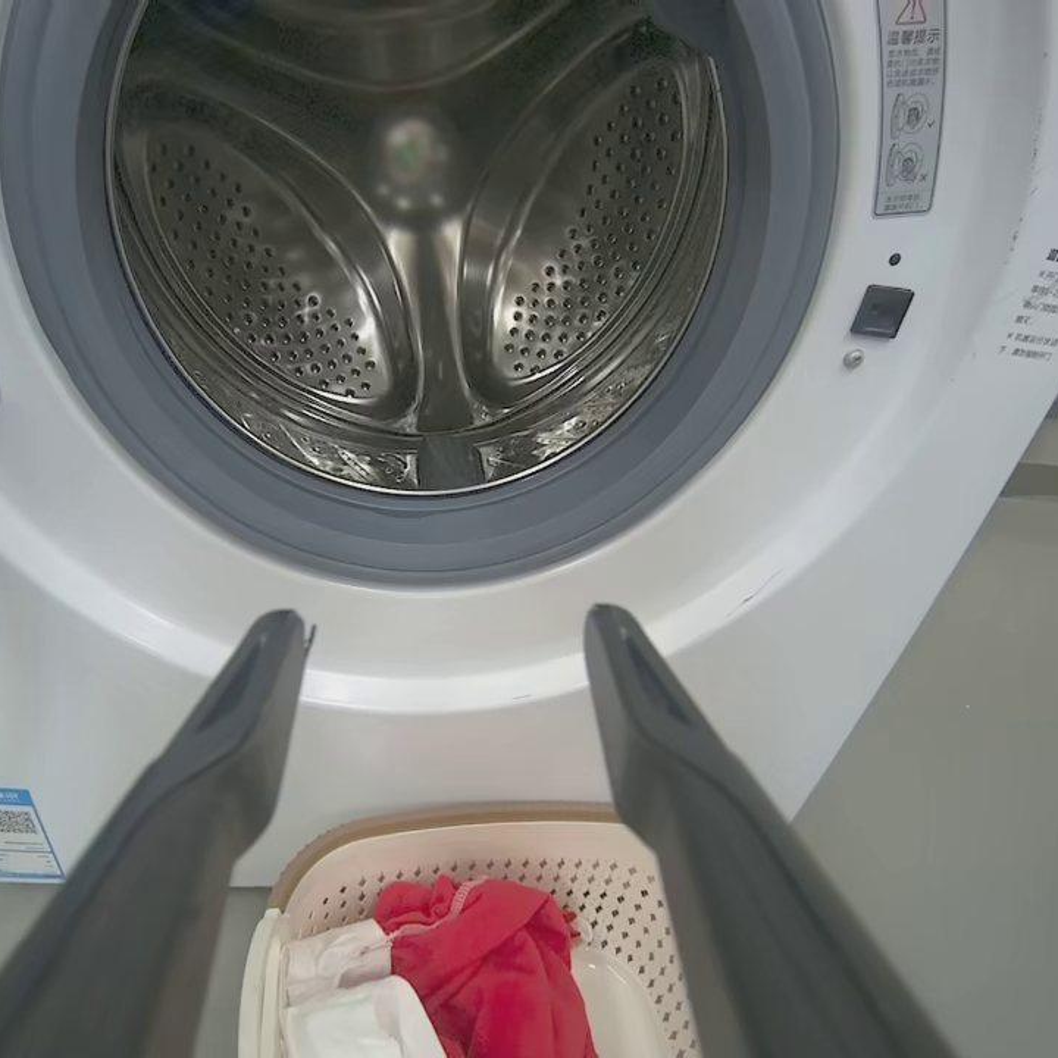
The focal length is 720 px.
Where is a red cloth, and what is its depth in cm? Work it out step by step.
Location: (484, 935)
Edges: (391, 966), (569, 966)
Size in the image = 569 − 391 = 178 px
Actual size ≈ 10.4 cm
Distance from the camera = focal length × actual size ÷ size in the image = 720 × 10.4 ÷ 178 = 42.1 cm
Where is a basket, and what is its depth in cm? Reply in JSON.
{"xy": [556, 847], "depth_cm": 46.7}
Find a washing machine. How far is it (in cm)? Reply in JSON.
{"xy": [93, 325], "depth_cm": 30.1}
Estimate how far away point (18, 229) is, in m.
0.280
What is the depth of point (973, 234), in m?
0.288
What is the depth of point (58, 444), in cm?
33.1
